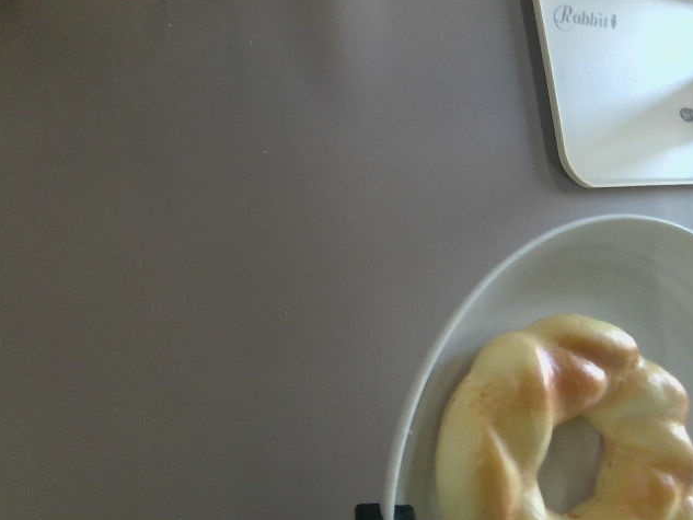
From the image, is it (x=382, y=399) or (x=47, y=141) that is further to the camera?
(x=382, y=399)

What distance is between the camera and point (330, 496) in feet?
1.17

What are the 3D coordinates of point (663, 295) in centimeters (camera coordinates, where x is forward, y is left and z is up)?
(20.2, -12.7, -1.4)

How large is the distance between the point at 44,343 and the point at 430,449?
0.25 metres

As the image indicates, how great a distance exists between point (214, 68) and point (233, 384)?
22.5 centimetres

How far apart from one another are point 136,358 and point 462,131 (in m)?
0.32

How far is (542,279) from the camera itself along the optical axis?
18.1 centimetres

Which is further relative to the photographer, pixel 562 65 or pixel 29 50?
pixel 562 65

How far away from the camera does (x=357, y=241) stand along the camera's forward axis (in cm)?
39.2

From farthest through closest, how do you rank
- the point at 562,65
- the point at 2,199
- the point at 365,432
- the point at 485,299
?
the point at 562,65 > the point at 365,432 > the point at 2,199 > the point at 485,299

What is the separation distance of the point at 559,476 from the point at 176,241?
26.7 centimetres

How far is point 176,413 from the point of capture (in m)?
0.33

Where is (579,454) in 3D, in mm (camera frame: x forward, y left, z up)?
(177, -82, -68)

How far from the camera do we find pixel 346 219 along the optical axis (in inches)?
15.43

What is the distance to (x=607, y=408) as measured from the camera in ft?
0.58

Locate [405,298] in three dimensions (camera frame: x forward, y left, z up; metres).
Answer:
(0.401, -0.047, -0.030)

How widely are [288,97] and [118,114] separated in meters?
0.12

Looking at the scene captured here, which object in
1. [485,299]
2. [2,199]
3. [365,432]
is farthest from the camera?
[365,432]

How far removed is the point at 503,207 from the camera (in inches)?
17.72

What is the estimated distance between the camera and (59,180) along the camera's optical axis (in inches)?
12.67

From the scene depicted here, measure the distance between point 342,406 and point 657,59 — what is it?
512mm

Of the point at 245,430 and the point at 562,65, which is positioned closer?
the point at 245,430

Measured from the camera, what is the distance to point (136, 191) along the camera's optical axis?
1.108 feet
